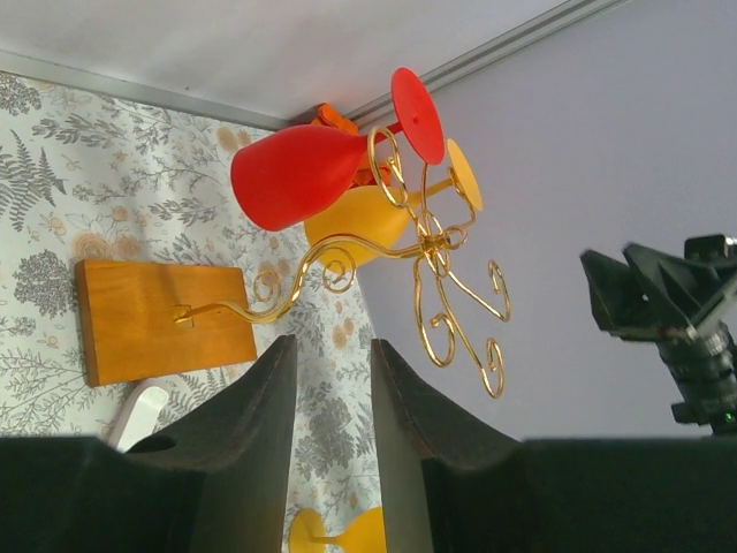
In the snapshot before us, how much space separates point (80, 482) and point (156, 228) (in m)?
0.580

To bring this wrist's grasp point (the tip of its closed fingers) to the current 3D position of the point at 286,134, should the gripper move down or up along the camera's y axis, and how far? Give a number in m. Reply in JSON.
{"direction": "up", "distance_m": 0.138}

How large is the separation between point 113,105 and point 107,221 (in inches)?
5.79

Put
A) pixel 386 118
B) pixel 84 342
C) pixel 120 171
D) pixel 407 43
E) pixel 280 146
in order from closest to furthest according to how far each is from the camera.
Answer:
pixel 280 146, pixel 84 342, pixel 120 171, pixel 407 43, pixel 386 118

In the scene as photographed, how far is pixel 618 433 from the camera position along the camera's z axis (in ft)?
2.705

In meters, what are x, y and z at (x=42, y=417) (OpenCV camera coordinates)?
(-0.279, 0.120, 0.404)

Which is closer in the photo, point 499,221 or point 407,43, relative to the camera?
point 407,43

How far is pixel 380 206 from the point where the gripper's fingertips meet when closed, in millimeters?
370

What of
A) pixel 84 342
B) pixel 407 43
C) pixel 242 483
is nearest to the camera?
pixel 242 483

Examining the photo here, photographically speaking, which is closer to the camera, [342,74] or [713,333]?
[713,333]

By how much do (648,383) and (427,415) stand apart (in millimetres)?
841

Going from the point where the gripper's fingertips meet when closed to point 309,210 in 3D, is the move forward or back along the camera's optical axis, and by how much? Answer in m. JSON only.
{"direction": "forward", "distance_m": 0.268}

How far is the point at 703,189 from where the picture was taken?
0.735 meters

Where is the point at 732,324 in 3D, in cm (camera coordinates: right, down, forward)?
(51.6, 6.8, 72.3)

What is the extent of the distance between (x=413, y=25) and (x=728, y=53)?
43.6 centimetres

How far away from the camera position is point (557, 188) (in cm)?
82.2

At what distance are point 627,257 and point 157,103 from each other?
1.829ft

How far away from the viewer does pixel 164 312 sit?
0.515 m

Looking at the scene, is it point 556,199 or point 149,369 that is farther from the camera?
point 556,199

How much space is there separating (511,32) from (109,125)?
2.053 feet

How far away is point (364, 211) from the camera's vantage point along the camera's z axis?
0.508 m

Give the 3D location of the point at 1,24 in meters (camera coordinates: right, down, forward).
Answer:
(-0.336, -0.230, 0.433)

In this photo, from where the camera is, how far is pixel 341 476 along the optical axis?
0.733 metres

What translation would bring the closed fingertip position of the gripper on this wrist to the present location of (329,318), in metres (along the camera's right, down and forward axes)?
(-0.055, 0.049, 0.667)

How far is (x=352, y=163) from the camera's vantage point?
1.309ft

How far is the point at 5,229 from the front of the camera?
41.7 cm

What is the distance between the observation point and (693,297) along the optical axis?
16.81 inches
